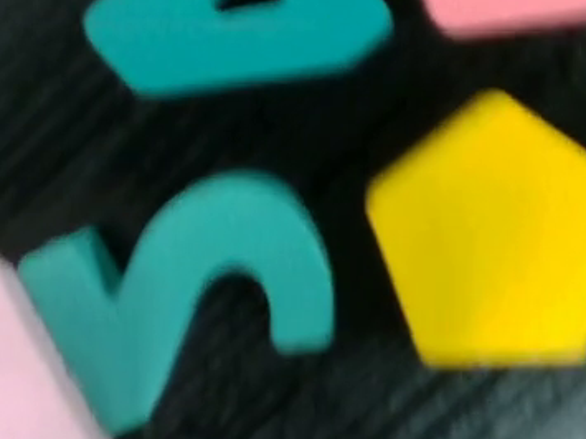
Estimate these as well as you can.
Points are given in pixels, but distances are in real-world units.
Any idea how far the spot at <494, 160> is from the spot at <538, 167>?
0.006 m

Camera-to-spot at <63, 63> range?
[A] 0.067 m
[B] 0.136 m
[B]

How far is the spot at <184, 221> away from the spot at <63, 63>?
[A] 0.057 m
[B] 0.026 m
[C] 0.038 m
[B]

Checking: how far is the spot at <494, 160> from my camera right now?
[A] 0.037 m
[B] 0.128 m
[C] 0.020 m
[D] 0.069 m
[B]

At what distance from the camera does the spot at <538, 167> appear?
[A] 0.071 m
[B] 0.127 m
[B]

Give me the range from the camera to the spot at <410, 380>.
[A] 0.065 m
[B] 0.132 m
[B]

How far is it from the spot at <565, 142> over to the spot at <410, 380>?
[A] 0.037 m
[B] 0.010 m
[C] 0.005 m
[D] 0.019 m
[A]

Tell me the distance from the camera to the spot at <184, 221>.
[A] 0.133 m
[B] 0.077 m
[A]

